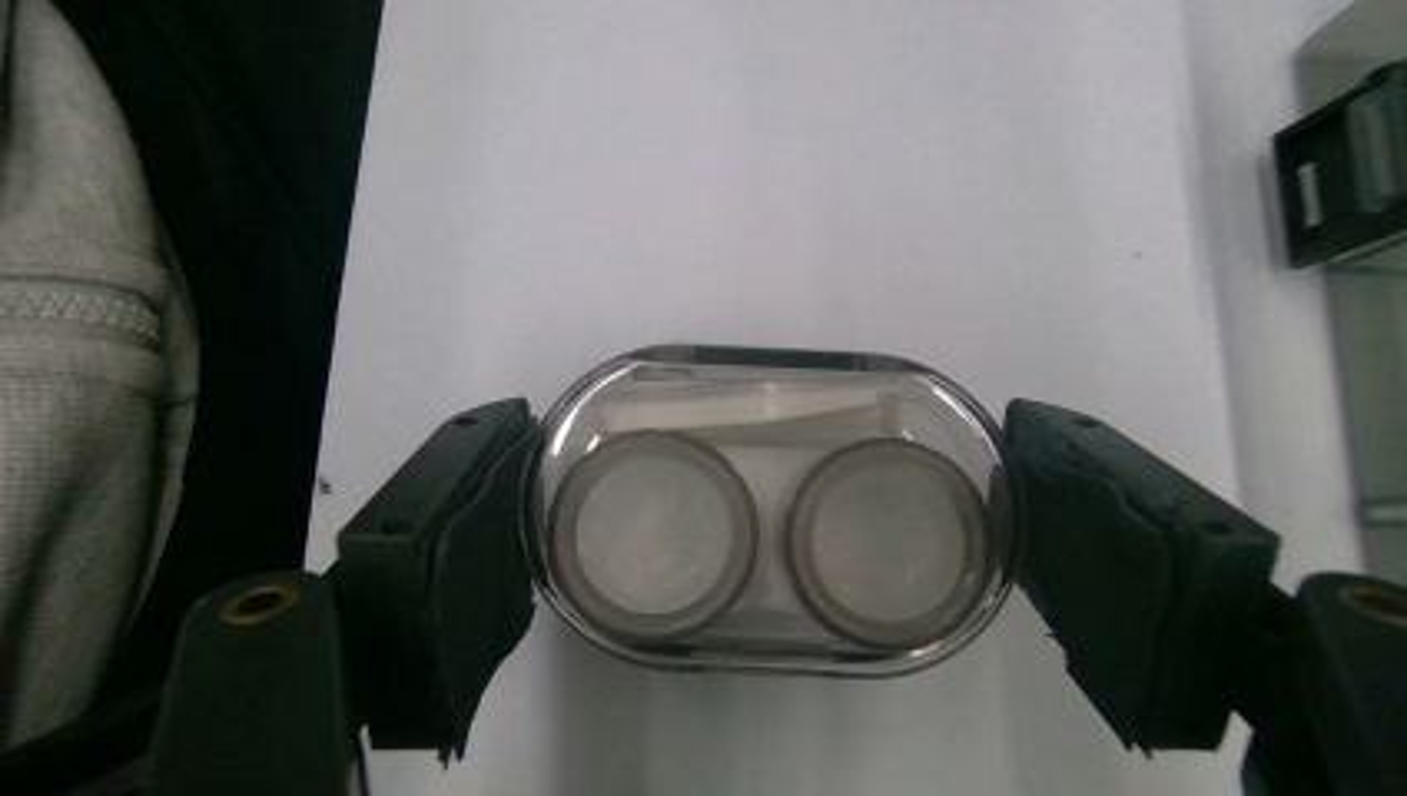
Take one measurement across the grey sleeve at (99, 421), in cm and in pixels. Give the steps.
True size ≈ 14.4 cm
Edges: (99, 77), (99, 681)
Size in the image = 681 - 77 = 604 px
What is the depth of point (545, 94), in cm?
13.8
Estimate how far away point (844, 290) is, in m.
0.134
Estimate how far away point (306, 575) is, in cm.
6.4
